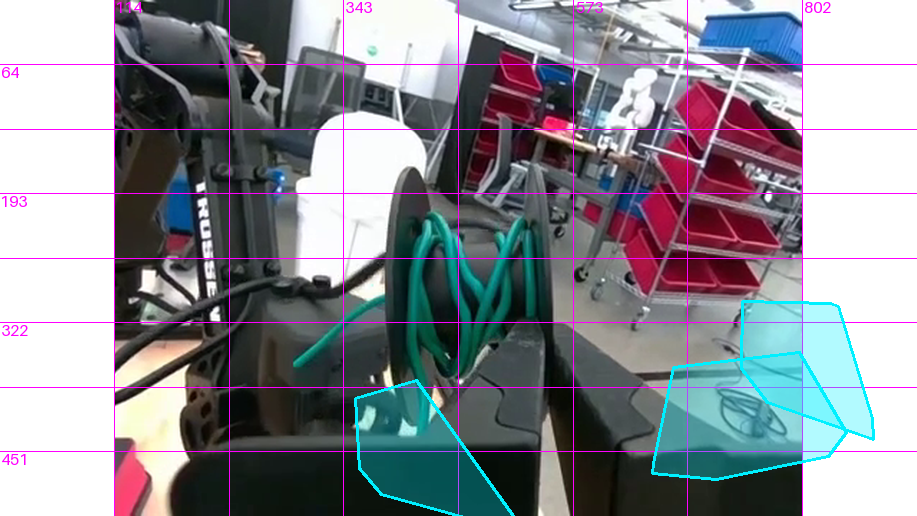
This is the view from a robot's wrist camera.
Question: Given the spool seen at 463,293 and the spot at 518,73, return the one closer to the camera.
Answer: The spool seen at 463,293

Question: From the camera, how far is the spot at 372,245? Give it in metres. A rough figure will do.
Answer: Around 2.0 m

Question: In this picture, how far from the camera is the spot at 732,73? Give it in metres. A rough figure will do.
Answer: Around 2.6 m

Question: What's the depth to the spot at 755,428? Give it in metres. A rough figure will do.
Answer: Around 2.1 m

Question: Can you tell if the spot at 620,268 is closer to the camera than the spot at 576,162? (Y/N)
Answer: Y

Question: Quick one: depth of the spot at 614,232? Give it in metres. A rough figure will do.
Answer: Around 3.3 m

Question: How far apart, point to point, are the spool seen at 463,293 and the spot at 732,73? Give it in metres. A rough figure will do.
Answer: Around 3.2 m

